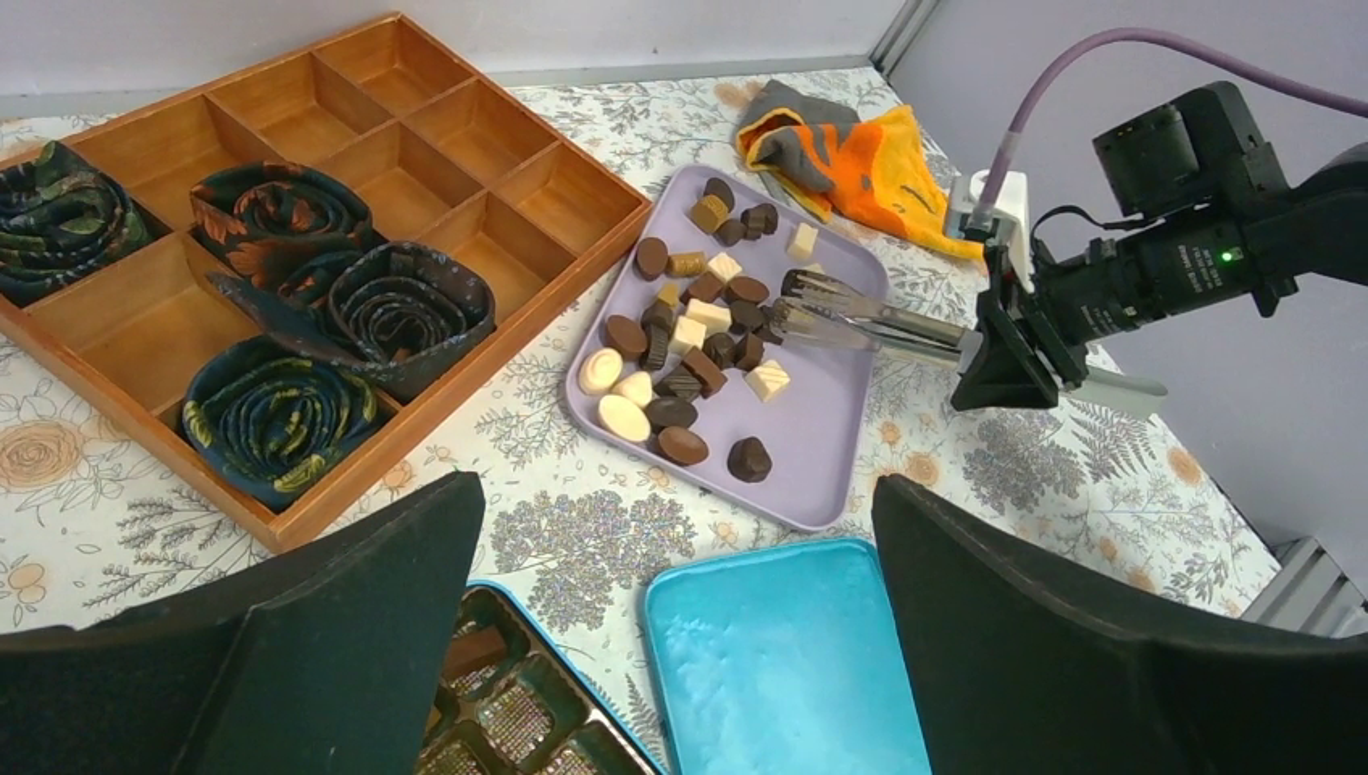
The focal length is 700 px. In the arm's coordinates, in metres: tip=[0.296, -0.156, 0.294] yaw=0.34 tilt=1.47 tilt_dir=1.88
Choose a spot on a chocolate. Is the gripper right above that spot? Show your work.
Chocolate: pixel (681, 444)
Where the gripper would land: (508, 698)
Gap right in the image ≈ 0.090 m
Gap up in the image ≈ 0.165 m
Image right, in the arm's axes = (cos(yaw), sin(yaw)) = (cos(0.34), sin(0.34)) = (0.943, 0.333)
Image up, in the arm's axes = (-sin(yaw), cos(yaw)) = (-0.333, 0.943)
Move = gap right × image right + gap up × image up = 0.090 × (0.943, 0.333) + 0.165 × (-0.333, 0.943) = (0.030, 0.186) m
New position = tip + move = (0.296, -0.156) + (0.030, 0.186) = (0.326, 0.030) m
Distance to move = √(0.030² + 0.186²) = 0.188 m
Lined up (within 0.02 m)? 0.188 ≥ 0.02, so no
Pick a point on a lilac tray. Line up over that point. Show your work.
Lilac tray: pixel (805, 427)
Where the gripper would land: (508, 698)
Gap right in the image ≈ 0.198 m
Gap up in the image ≈ 0.211 m
Image right, in the arm's axes = (cos(yaw), sin(yaw)) = (cos(0.34), sin(0.34)) = (0.943, 0.333)
Image up, in the arm's axes = (-sin(yaw), cos(yaw)) = (-0.333, 0.943)
Move = gap right × image right + gap up × image up = 0.198 × (0.943, 0.333) + 0.211 × (-0.333, 0.943) = (0.116, 0.265) m
New position = tip + move = (0.296, -0.156) + (0.116, 0.265) = (0.412, 0.109) m
Distance to move = √(0.116² + 0.265²) = 0.289 m
Lined up to begin with (within 0.02 m)? 0.289 ≥ 0.02, so no
